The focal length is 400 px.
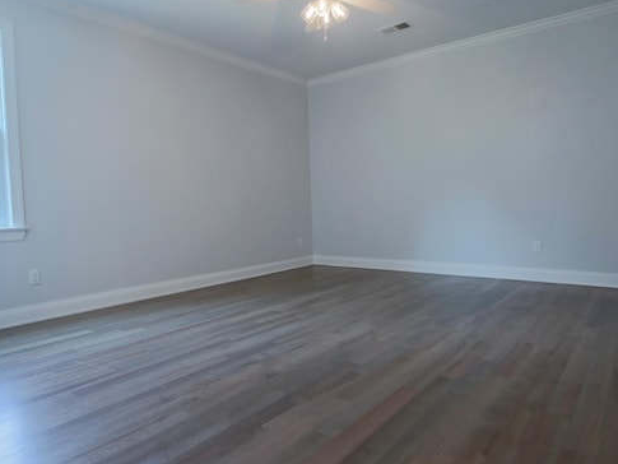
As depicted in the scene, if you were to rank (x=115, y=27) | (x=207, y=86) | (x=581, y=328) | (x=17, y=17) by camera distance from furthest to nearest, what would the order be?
(x=207, y=86) → (x=115, y=27) → (x=17, y=17) → (x=581, y=328)

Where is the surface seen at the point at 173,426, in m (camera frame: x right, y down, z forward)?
(-0.58, 0.83, 1.76)

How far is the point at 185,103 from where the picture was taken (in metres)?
4.59

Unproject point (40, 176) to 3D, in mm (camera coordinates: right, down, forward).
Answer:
(-2291, -476, 3518)

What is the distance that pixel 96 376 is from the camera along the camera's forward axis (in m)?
2.34

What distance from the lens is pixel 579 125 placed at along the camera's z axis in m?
4.08

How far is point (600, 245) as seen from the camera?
4.04 meters

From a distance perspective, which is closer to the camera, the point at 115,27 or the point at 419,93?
the point at 115,27

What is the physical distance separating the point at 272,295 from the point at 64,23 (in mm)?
3133

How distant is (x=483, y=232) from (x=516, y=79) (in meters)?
1.77

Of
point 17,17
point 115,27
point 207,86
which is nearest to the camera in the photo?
point 17,17

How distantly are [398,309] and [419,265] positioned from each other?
6.31 feet

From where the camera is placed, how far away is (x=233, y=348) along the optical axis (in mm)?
2696

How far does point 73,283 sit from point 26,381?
5.22 ft

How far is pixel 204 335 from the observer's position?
9.81 feet

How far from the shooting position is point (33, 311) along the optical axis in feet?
11.5

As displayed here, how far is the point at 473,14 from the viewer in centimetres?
398

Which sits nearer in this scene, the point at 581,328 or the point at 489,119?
the point at 581,328

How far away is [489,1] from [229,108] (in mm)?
3084

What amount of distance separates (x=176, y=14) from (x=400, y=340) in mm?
3608

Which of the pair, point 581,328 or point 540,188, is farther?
point 540,188

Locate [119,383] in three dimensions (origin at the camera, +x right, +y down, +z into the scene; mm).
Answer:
(-1029, 821, 2238)

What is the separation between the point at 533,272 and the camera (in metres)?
4.44
